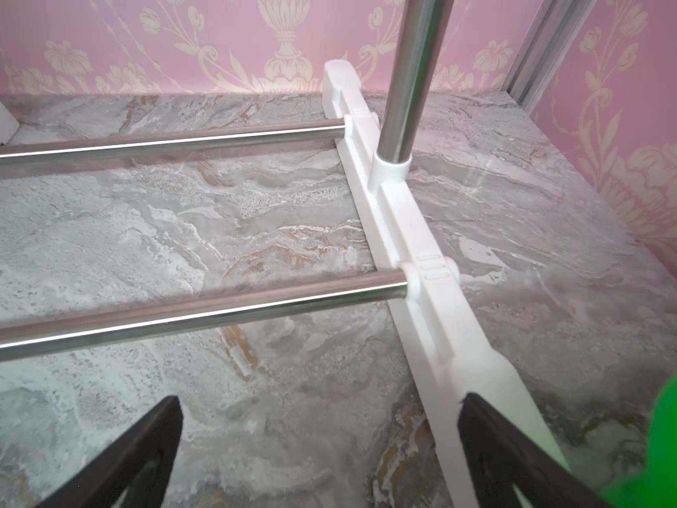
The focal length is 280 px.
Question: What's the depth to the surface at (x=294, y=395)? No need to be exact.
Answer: 16cm

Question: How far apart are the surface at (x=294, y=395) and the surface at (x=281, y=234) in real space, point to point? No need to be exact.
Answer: 11cm

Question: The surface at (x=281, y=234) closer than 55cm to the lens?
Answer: yes

